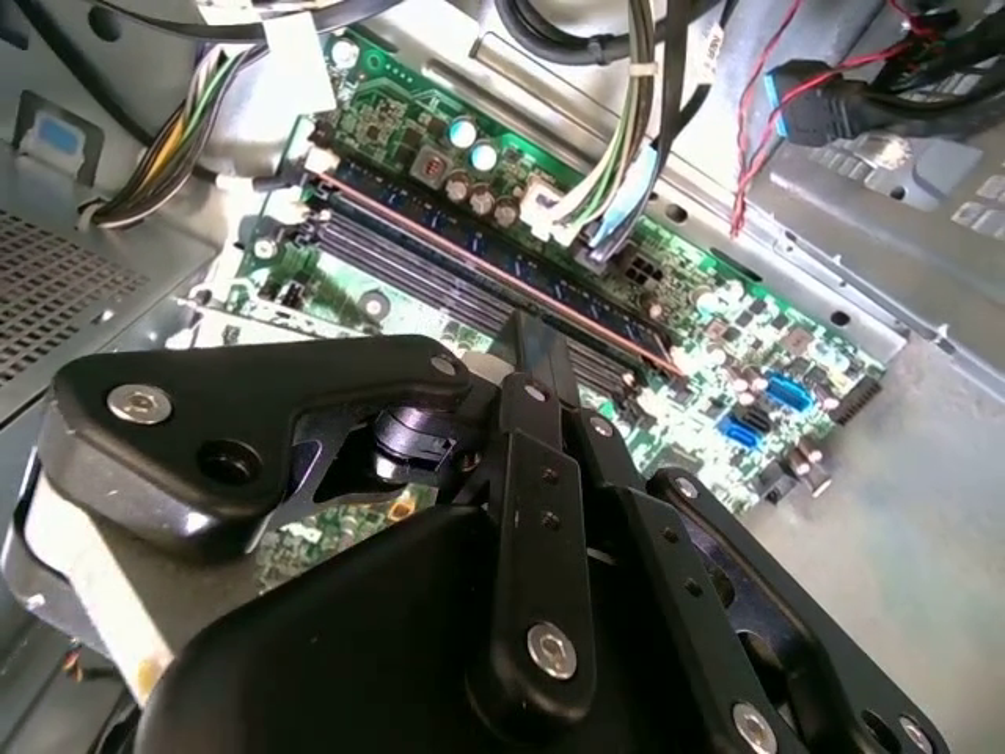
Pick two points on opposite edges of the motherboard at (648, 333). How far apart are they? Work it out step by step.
Real size ≈ 23.4 cm
Opposite edges: (301, 190), (851, 417)
Size in the image = √((851 - 301)² + (417 - 190)²) = 595 px
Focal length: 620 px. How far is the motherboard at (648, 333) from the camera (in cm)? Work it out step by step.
Distance = focal length × real size / size in the image = 620 × 23.4 / 595 = 24.4 cm
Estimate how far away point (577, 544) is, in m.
0.080
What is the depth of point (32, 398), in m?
0.138
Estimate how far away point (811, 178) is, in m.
0.194
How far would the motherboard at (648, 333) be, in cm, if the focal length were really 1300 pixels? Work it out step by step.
Distance = focal length × real size / size in the image = 1300 × 23.4 / 595 = 51.1 cm
